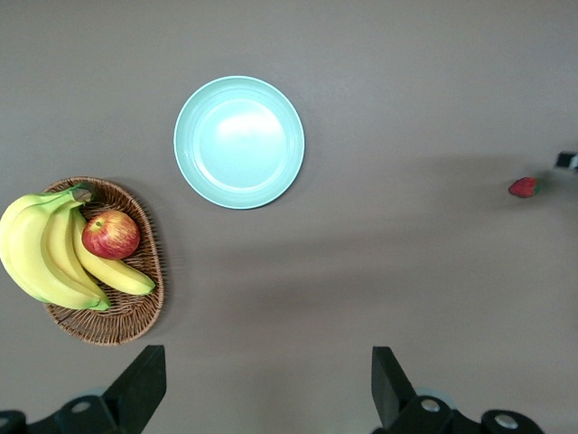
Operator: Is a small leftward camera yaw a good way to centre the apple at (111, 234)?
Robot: Yes.
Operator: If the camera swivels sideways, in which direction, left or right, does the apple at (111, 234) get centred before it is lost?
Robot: Left.
